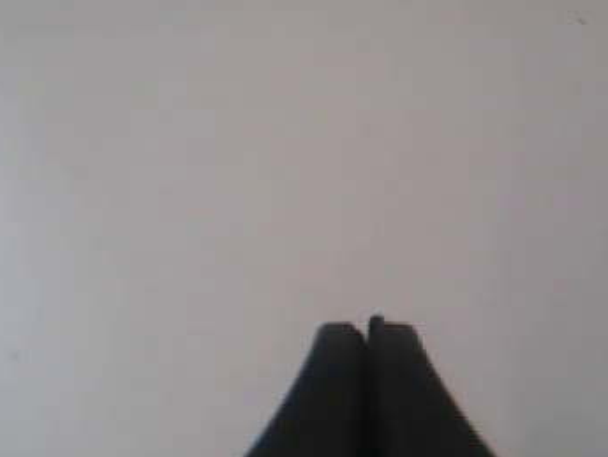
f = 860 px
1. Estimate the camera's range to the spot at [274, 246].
31.3 cm
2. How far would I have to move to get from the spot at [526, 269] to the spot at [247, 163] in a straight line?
11.7 cm
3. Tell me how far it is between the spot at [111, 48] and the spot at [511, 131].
19.2 cm
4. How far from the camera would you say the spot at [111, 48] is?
41.1 cm
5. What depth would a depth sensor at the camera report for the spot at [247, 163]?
34.5 cm
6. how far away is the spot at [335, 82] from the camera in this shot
37.8 cm
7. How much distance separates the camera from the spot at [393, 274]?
29.9 cm
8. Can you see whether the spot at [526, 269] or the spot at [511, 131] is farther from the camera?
The spot at [511, 131]
